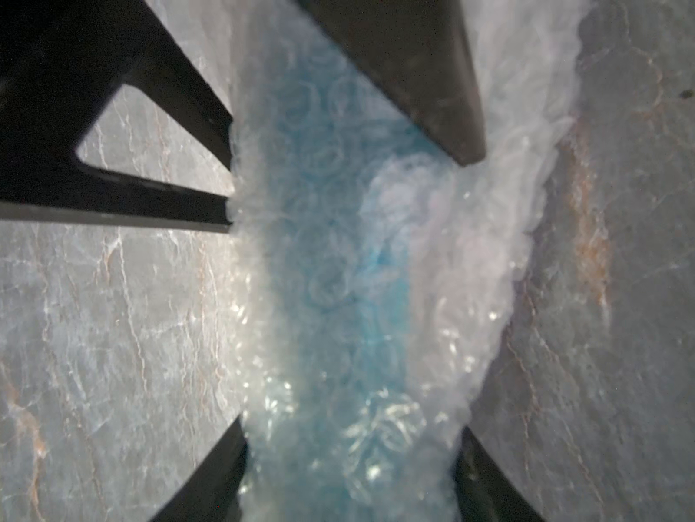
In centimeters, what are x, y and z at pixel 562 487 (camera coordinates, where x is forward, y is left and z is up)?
(11.1, -7.9, -7.8)

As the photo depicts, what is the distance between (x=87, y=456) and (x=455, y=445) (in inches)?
7.49

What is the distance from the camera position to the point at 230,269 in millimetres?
132

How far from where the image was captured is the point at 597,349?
106mm

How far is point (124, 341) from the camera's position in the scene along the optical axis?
0.476ft

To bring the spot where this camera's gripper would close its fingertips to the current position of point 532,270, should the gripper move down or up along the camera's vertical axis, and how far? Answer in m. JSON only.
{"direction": "up", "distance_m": 0.046}

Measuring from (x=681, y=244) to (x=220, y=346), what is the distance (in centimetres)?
18.0

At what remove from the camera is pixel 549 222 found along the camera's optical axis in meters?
0.107

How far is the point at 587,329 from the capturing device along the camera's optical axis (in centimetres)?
10.7

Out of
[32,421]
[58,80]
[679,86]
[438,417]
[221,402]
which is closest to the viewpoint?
[58,80]

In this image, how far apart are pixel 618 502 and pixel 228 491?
0.134 metres

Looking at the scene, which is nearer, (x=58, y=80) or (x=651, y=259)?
(x=58, y=80)

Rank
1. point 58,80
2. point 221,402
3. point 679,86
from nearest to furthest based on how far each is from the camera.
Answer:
point 58,80 → point 679,86 → point 221,402

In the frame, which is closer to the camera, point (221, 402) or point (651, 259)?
point (651, 259)

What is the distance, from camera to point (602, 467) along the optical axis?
0.354ft

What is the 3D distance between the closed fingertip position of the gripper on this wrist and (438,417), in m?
0.037

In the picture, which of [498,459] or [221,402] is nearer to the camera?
[498,459]

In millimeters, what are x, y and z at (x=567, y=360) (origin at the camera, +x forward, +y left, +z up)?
(108, -80, -33)

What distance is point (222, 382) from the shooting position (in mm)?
135

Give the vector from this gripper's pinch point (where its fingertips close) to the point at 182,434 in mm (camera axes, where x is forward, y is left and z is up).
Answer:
(45, 79, -29)

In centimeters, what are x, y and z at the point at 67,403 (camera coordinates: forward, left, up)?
(15.4, 15.0, -7.1)

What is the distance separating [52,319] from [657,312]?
27.0cm

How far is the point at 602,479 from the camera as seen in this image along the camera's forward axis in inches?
4.26

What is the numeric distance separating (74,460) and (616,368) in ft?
0.836

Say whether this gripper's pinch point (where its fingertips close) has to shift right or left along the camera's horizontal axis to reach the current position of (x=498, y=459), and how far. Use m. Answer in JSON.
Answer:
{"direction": "right", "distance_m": 0.059}

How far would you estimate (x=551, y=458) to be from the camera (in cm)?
11.1
